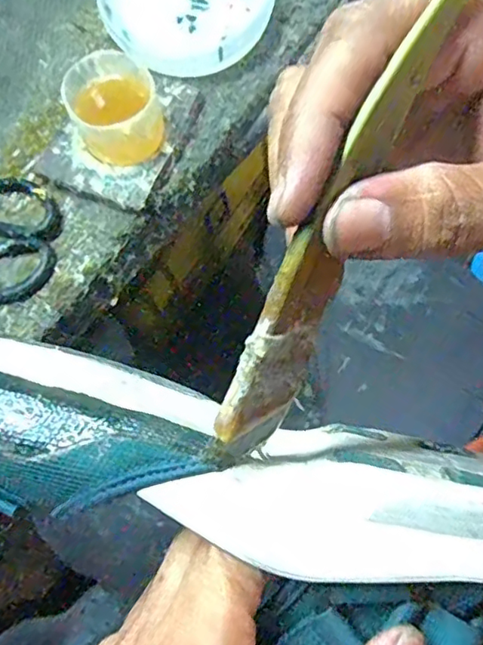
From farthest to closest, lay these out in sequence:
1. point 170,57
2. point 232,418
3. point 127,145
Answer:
point 170,57, point 127,145, point 232,418

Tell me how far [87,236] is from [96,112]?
0.10 m

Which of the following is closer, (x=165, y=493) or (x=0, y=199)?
(x=165, y=493)

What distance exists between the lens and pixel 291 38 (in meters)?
0.52

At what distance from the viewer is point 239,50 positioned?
506 millimetres

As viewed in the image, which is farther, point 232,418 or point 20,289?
point 20,289

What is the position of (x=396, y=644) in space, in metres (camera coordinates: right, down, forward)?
(0.049, 0.101, 0.169)

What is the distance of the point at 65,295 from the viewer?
0.47m

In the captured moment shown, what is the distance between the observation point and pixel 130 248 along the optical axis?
0.49 metres

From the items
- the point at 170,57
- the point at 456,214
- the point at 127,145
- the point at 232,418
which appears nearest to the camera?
the point at 456,214

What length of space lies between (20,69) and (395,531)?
521 mm

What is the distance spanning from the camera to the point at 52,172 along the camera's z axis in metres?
0.48

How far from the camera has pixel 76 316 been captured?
1.544 ft

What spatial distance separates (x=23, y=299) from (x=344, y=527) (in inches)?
14.58

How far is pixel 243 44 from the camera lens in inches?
19.97

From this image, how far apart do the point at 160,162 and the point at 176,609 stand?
0.39 meters

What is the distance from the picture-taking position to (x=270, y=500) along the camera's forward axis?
17.1cm

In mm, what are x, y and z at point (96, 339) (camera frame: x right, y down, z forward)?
(-117, 15, 477)

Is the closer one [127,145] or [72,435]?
[72,435]

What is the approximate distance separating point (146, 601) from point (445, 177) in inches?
5.92

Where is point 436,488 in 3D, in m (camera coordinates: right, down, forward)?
(0.061, 0.052, 0.171)

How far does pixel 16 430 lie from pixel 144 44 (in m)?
0.43

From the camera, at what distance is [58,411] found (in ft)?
0.58
